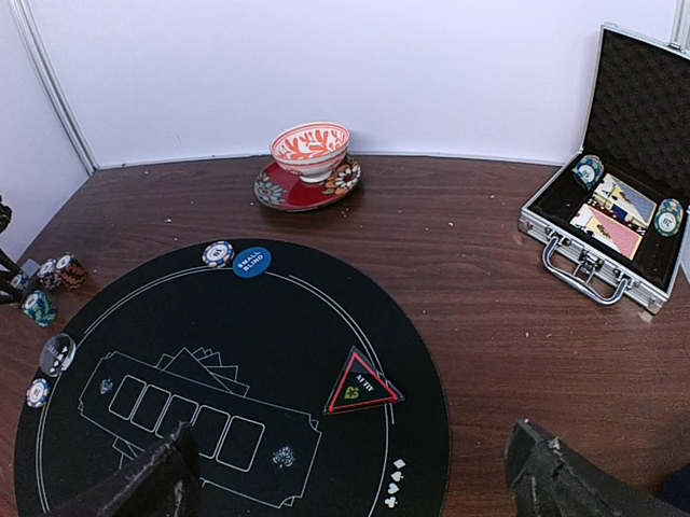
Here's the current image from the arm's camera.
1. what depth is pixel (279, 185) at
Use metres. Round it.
0.53m
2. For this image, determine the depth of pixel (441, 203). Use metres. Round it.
0.47m
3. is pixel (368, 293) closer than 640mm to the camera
yep
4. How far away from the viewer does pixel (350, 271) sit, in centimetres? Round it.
40cm
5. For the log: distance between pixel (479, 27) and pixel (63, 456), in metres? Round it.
0.73m
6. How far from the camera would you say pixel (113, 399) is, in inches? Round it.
12in
